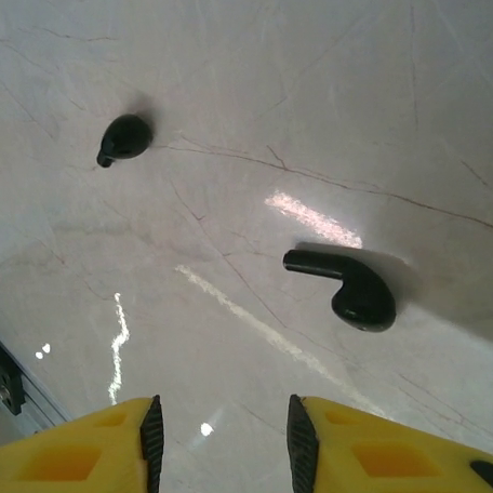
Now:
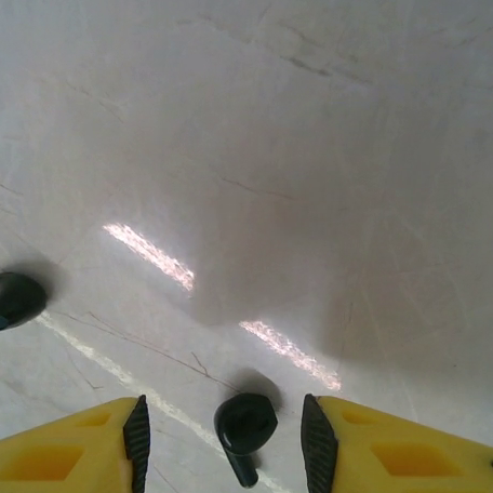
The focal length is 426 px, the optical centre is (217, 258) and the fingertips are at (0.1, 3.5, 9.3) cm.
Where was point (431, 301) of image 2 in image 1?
out of view
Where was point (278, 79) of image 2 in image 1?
out of view
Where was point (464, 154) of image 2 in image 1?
out of view
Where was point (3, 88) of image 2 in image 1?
out of view
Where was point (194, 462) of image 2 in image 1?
[293, 285]
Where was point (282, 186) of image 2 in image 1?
out of view
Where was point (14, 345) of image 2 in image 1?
[139, 195]
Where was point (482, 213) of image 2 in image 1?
out of view
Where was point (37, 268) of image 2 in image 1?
[139, 105]
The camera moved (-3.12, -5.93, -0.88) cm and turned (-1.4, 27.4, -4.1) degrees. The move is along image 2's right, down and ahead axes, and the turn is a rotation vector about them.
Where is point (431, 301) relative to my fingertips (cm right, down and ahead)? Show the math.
In image 1: out of view, so can't triangulate
Depth by eye ≈ 9.2 cm
Right of the camera = (x - centre x) * depth / focal length = (431 - 217) * 9.2 / 426 = 4.6 cm
Down from the camera = (y - centre y) * depth / focal length = (301 - 258) * 9.2 / 426 = 0.9 cm
Offset = (right, down, depth) - fingertips = (4.6, 0.9, 9.2) - (0.1, 3.5, 9.3) = (4.5, -2.6, -0.1) cm
Between the fingers? no
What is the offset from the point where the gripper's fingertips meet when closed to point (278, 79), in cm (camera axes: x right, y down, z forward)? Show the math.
In image 1: out of view, so can't triangulate
Depth by eye ≈ 8.4 cm
Right of the camera = (x - centre x) * depth / focal length = (278 - 217) * 8.4 / 426 = 1.2 cm
Down from the camera = (y - centre y) * depth / focal length = (79 - 258) * 8.4 / 426 = -3.5 cm
Offset = (right, down, depth) - fingertips = (1.2, -3.5, 8.4) - (0.1, 3.5, 9.3) = (1.1, -7.0, -0.9) cm
Between the fingers? no
